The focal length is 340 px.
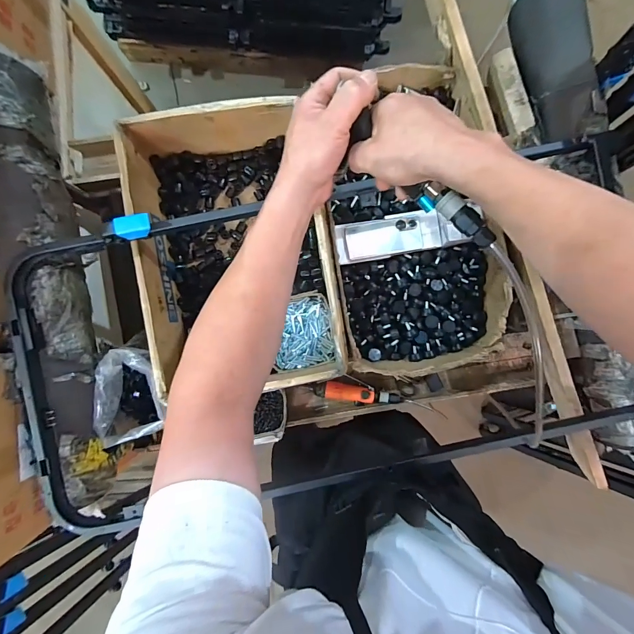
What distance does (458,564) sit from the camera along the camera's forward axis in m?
0.313

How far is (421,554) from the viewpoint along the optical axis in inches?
12.85

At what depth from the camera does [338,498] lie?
1.870 ft

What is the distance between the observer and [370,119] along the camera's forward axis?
357 millimetres

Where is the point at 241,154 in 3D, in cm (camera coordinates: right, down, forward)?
(-16.9, -36.5, 76.3)

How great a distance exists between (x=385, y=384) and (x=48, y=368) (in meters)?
0.694

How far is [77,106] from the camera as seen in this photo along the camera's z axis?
0.938 metres

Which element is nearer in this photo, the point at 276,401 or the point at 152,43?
the point at 276,401

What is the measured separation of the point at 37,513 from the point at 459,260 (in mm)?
970

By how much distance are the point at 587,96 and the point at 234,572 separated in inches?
34.52

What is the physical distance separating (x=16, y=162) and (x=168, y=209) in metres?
0.255

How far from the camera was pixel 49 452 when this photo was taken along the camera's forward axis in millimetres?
575

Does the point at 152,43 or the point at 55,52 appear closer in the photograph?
the point at 55,52

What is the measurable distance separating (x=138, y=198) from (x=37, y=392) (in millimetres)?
384

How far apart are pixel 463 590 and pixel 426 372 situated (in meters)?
0.403

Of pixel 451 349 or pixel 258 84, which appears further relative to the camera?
pixel 258 84

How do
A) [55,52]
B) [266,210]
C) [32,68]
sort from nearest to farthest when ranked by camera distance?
1. [266,210]
2. [32,68]
3. [55,52]

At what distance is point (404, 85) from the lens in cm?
70.5

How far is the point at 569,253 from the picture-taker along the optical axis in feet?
0.896

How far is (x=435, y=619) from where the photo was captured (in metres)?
0.263

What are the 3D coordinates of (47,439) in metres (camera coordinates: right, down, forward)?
(-0.458, 0.207, 0.578)

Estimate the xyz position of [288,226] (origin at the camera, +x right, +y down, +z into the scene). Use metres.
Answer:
(-0.029, -0.094, 0.356)

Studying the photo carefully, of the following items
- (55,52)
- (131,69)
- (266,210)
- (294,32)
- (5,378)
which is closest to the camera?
(266,210)
